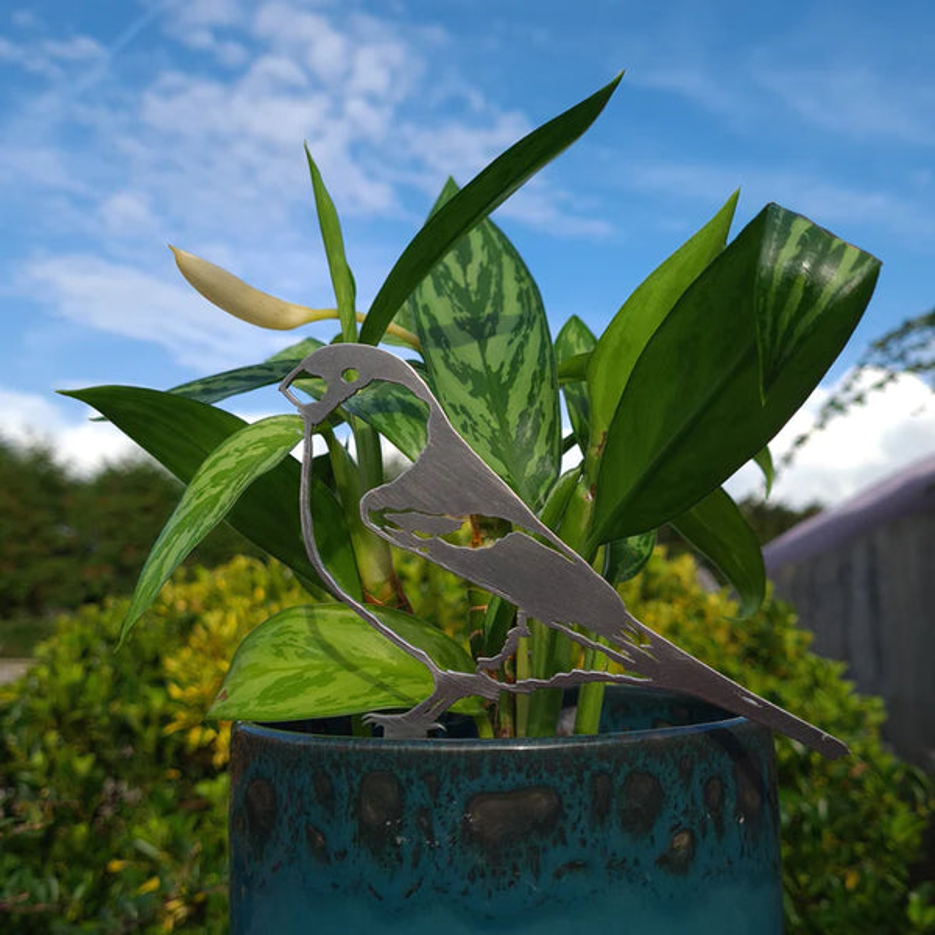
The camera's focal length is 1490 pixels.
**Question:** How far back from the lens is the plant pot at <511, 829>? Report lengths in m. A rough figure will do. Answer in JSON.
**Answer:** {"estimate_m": 0.37}

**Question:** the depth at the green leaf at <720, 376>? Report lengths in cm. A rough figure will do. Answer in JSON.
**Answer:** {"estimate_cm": 38}

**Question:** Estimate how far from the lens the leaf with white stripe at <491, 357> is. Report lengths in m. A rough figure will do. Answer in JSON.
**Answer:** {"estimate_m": 0.46}

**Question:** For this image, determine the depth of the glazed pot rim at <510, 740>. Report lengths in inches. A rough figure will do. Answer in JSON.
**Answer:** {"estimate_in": 15}

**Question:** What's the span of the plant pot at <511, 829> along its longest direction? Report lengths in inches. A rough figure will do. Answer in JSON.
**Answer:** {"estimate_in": 5}

